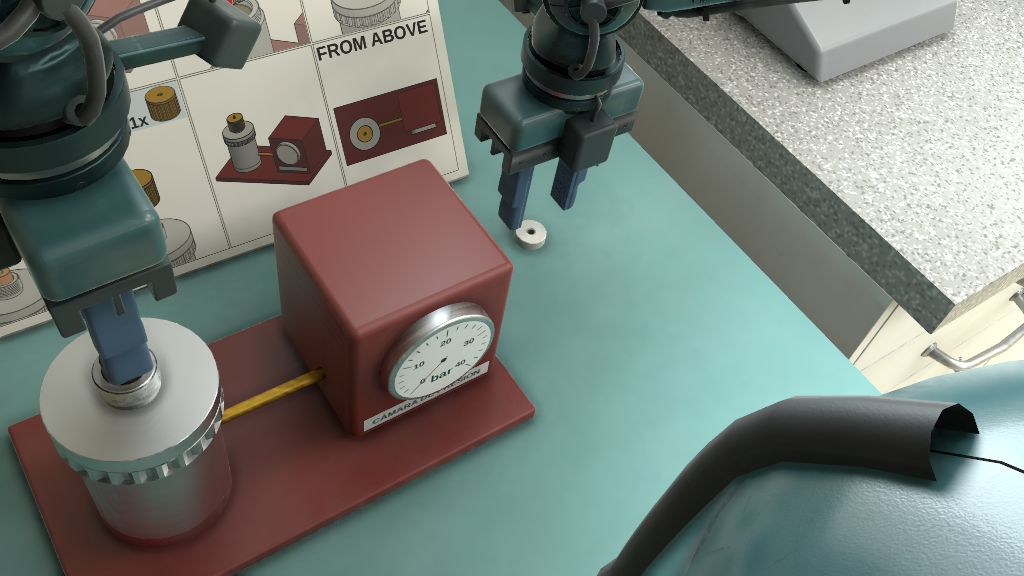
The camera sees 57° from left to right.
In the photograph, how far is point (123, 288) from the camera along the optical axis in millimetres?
363

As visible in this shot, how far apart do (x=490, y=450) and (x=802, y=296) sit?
0.36m

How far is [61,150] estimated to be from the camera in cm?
32.6

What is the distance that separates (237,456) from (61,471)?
106mm

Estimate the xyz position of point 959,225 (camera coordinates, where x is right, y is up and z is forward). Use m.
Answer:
(0.365, 0.051, 0.769)

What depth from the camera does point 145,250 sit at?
1.162ft

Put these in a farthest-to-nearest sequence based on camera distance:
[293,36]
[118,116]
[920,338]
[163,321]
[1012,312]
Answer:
[1012,312]
[920,338]
[293,36]
[163,321]
[118,116]

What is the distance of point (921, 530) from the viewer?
0.16 meters

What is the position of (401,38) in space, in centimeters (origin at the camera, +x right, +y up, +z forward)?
(-8.6, 19.5, 73.8)

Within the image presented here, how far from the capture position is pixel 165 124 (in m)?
0.67

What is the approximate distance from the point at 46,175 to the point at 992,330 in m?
1.16

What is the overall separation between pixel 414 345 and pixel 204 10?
23.7 cm

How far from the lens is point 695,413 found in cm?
69.4

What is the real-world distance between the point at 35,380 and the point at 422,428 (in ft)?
0.87

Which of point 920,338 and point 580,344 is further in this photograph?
point 920,338

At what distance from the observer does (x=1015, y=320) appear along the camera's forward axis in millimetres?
1245

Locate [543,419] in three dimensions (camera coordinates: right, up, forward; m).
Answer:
(0.023, -0.094, 0.674)

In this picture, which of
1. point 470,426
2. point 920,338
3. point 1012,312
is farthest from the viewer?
point 1012,312

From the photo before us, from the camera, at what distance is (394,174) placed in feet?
2.02

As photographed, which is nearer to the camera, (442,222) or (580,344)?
(442,222)

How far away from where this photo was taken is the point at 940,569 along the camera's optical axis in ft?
0.49

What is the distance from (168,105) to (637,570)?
0.53m

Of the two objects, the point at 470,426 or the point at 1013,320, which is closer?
the point at 470,426
